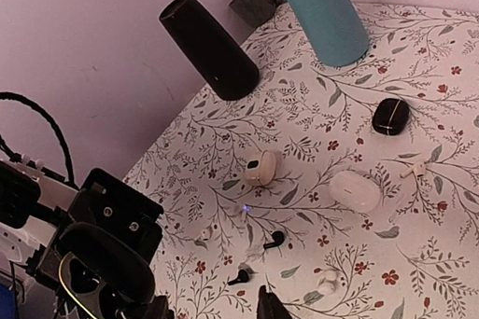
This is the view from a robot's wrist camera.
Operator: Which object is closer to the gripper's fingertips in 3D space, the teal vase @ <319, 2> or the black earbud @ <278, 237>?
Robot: the black earbud
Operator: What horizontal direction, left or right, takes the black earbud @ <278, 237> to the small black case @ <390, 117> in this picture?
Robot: right
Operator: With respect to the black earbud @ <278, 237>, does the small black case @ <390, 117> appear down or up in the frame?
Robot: up
